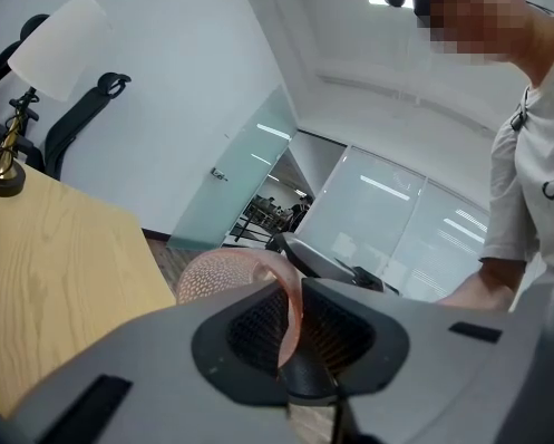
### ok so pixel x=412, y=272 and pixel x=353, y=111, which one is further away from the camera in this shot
Pixel x=353, y=111.

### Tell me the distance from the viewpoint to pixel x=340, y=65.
Approximately 1.79 m.

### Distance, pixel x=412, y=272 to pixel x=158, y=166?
Approximately 2.74 m.

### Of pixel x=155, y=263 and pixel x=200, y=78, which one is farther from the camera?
Pixel x=200, y=78.

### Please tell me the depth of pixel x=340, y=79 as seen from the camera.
Approximately 1.99 m.

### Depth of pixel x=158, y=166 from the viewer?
Approximately 1.28 m.

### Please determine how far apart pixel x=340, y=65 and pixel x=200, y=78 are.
Approximately 2.13 m.

